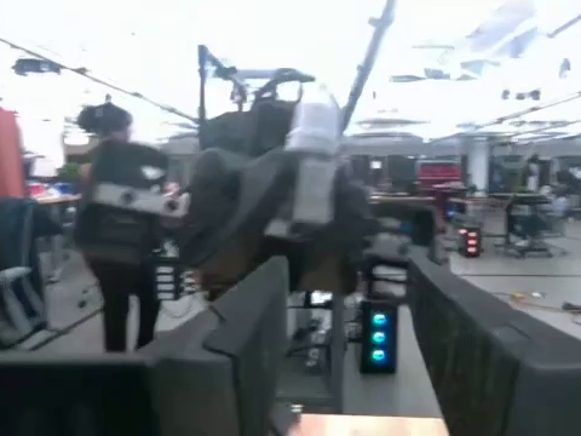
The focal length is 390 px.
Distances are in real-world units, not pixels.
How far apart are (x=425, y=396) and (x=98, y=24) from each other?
11.944 feet

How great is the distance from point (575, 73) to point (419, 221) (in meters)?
4.973

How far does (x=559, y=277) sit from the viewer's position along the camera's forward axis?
12.816 ft

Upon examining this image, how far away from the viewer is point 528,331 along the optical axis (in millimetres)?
64

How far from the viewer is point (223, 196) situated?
183 millimetres

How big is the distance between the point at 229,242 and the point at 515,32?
4.197 meters

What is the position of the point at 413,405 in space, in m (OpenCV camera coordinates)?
(0.682, 1.036, 2.127)

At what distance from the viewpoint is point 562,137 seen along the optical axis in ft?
14.088

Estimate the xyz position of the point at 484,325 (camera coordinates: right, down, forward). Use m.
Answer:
(0.035, 0.019, 0.069)

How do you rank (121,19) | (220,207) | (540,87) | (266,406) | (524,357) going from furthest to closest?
(540,87), (121,19), (220,207), (266,406), (524,357)

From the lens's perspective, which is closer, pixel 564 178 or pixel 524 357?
pixel 524 357

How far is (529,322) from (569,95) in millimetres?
5298

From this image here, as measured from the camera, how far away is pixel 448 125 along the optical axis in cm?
424.6

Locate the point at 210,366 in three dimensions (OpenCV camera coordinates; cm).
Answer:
(-1.1, 2.0, 5.4)

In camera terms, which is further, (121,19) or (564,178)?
(564,178)

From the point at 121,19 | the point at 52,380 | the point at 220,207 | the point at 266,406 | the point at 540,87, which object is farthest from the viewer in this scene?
the point at 540,87

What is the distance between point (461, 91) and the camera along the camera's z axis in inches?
163.77

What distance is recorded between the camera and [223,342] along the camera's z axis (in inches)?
2.49

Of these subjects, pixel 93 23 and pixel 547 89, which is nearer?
pixel 93 23

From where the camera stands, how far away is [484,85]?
413.5 cm

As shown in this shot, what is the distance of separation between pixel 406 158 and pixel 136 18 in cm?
279.2

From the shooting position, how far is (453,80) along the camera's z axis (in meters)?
4.147
